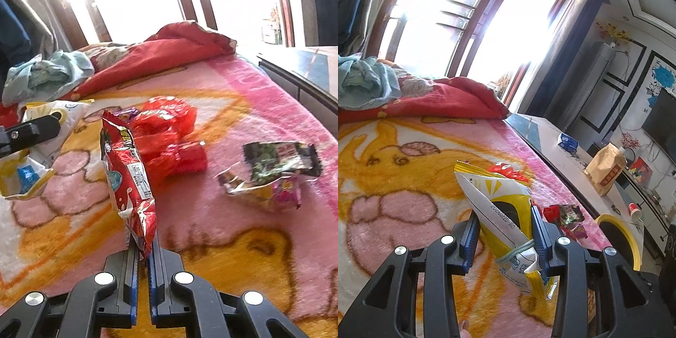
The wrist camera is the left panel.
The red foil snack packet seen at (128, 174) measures 2.3 cm across.
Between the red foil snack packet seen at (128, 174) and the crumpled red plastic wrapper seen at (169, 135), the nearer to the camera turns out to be the red foil snack packet.
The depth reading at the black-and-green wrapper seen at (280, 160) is 18.3 cm.
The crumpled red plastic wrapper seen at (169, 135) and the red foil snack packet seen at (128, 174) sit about 9.6 cm from each other.
